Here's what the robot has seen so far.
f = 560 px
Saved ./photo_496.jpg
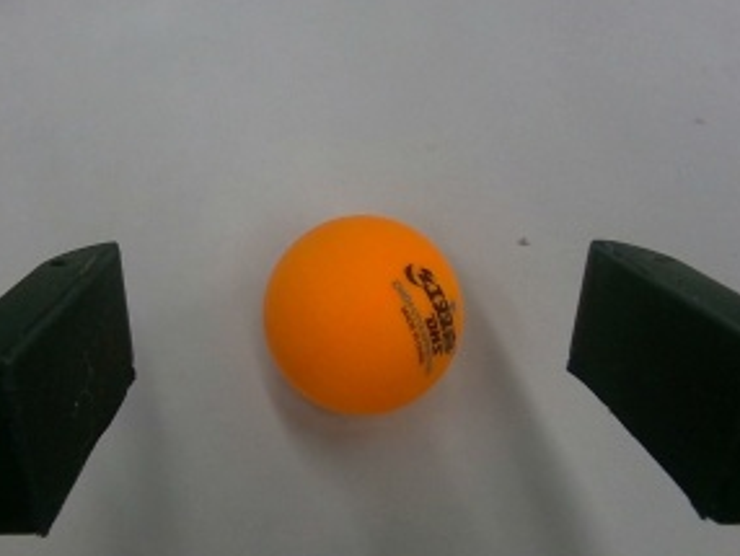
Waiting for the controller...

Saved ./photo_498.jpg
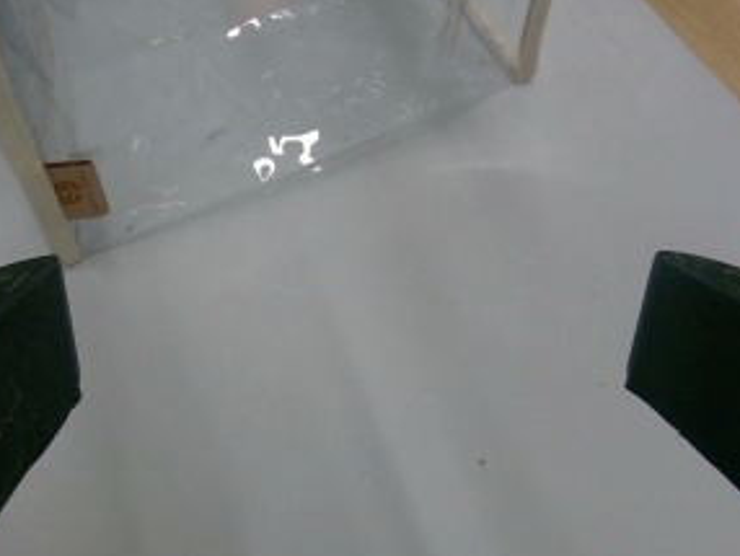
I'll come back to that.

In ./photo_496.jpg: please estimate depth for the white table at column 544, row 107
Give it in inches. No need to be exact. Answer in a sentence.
The distance from the camera to the white table at column 544, row 107 is 6 in.
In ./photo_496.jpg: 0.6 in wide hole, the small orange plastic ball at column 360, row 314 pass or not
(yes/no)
no
